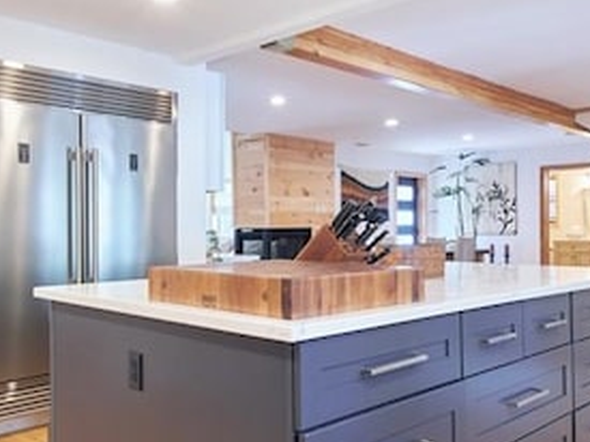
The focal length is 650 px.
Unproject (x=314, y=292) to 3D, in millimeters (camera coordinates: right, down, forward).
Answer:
(41, 172, 1565)

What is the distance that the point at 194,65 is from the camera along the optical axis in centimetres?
419

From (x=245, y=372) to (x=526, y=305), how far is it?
1190mm

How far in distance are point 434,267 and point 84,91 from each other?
7.01 feet

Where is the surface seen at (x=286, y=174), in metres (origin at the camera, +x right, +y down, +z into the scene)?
(-0.13, -0.55, 7.90)

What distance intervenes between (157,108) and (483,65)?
94.7 inches

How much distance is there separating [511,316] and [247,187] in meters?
5.70

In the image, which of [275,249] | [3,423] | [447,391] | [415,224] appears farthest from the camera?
[415,224]

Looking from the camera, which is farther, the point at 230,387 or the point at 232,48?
the point at 232,48

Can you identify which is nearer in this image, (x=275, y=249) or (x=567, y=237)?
(x=275, y=249)

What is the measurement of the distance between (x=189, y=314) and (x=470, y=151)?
31.1 ft

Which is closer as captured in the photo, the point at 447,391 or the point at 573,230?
the point at 447,391

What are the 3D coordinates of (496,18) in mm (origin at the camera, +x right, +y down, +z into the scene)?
(1095, -1119, 3759)

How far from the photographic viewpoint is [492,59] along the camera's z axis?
4.67 m

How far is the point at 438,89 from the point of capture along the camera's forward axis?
483 cm

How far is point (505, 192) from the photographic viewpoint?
10590mm

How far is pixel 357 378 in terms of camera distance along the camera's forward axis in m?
1.60

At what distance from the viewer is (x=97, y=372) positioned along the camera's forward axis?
1.95 metres

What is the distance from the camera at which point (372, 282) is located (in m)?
1.76

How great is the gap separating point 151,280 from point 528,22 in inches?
115

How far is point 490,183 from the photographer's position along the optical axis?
10.7 metres

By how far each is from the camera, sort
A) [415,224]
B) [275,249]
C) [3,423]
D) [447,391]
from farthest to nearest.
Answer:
[415,224] → [275,249] → [3,423] → [447,391]

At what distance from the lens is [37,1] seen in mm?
3022
